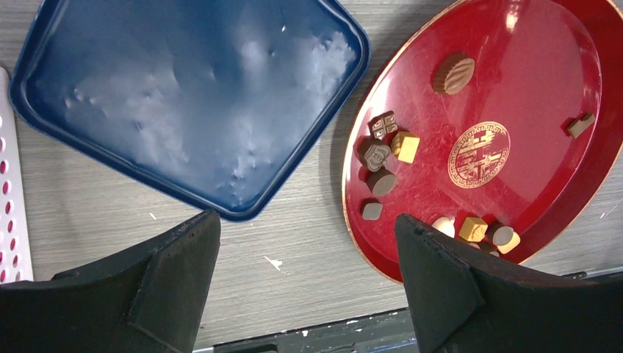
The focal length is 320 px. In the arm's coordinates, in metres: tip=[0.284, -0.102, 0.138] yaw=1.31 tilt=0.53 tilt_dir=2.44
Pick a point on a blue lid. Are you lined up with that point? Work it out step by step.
Blue lid: at (193, 90)
Where the gripper would land: (270, 143)
Gap right in the picture ≈ -0.054 m
Gap up in the picture ≈ 0.045 m
Picture right, in the arm's axes = (cos(yaw), sin(yaw)) = (cos(1.31), sin(1.31)) = (0.258, 0.966)
Picture up, in the arm's axes = (-sin(yaw), cos(yaw)) = (-0.966, 0.258)
Move = gap right × picture right + gap up × picture up = -0.054 × (0.258, 0.966) + 0.045 × (-0.966, 0.258) = (-0.057, -0.041) m
Target = tip + move = (0.284, -0.102) + (-0.057, -0.041) = (0.227, -0.143) m
Distance to move = √((-0.057)² + (-0.041)²) = 0.070 m
Lined up (within 0.02 m)? 0.070 ≥ 0.02, so no
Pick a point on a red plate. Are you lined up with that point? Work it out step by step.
Red plate: at (544, 44)
Where the gripper would land: (270, 143)
Gap right in the picture ≈ 0.246 m
Gap up in the picture ≈ 0.077 m
Picture right, in the arm's axes = (cos(yaw), sin(yaw)) = (cos(1.31), sin(1.31)) = (0.258, 0.966)
Picture up, in the arm's axes = (-sin(yaw), cos(yaw)) = (-0.966, 0.258)
Move = gap right × picture right + gap up × picture up = 0.246 × (0.258, 0.966) + 0.077 × (-0.966, 0.258) = (-0.011, 0.258) m
Target = tip + move = (0.284, -0.102) + (-0.011, 0.258) = (0.273, 0.156) m
Distance to move = √((-0.011)² + 0.258²) = 0.258 m
Lined up (within 0.02 m)? 0.258 ≥ 0.02, so no
